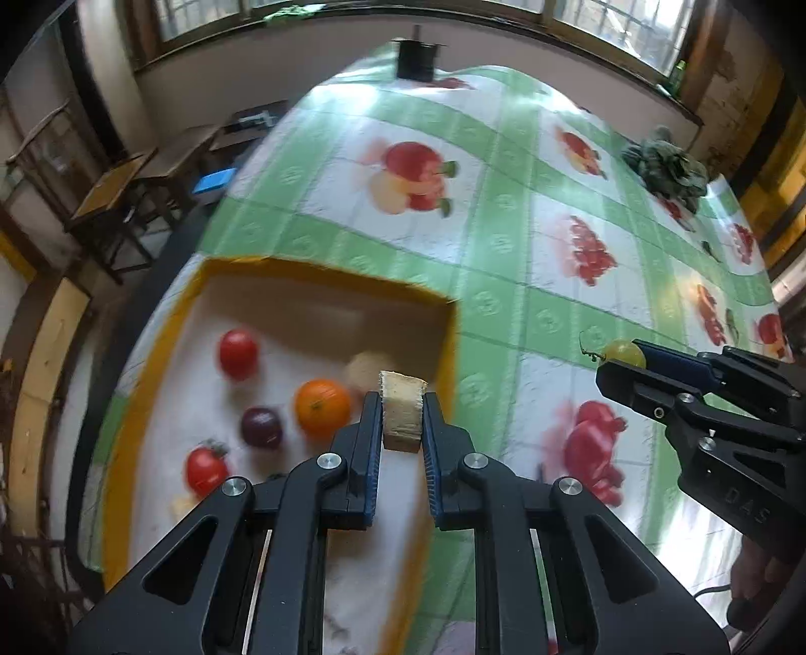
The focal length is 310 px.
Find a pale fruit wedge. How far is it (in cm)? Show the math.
Position in the image: (401, 415)
Endpoints: (395, 450), (404, 375)
Apparent size = √((404 - 395)² + (450 - 375)²) = 76 px
Actual size ≈ 2.9 cm
Depth = focal length · actual size / apparent size = 310 · 2.9 / 76 = 11.8 cm
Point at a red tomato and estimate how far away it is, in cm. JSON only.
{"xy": [238, 353], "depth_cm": 17.3}
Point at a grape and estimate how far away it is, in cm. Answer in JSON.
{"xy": [625, 352], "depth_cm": 12.2}
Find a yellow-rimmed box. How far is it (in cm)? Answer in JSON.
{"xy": [242, 266], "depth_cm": 19.3}
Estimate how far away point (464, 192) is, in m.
0.272
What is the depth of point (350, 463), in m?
0.082
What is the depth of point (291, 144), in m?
0.256
